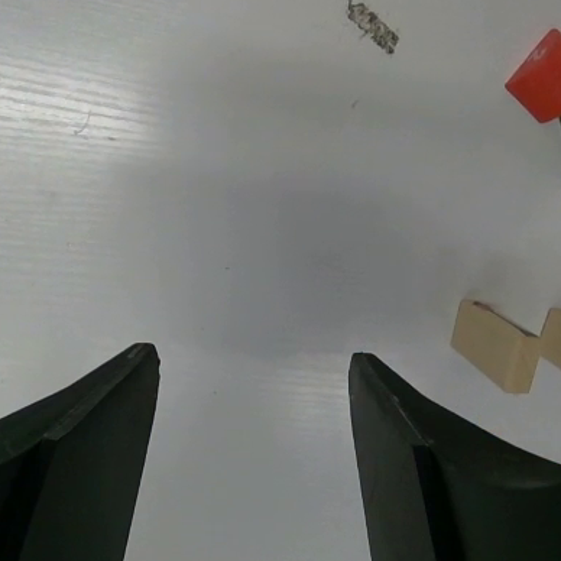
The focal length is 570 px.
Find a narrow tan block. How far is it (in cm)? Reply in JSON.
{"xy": [486, 340], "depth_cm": 29.6}
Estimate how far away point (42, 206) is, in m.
0.272
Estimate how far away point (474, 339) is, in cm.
30.7
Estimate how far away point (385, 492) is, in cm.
10.2
